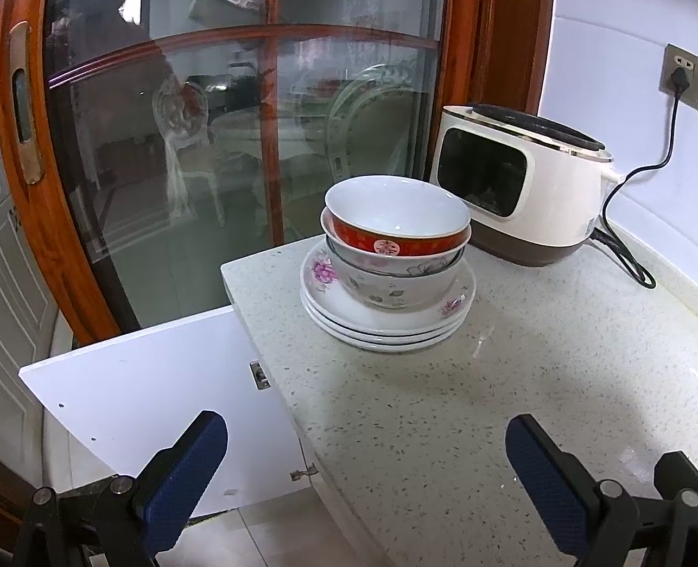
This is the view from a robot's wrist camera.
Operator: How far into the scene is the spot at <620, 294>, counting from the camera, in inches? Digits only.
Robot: 13.8
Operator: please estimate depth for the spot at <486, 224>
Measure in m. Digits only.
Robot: 0.358
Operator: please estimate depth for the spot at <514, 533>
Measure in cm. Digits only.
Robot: 14.2
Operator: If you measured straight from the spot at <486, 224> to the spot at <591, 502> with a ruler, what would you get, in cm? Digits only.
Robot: 34.6
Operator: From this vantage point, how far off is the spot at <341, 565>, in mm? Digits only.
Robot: 601
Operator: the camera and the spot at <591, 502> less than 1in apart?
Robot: no
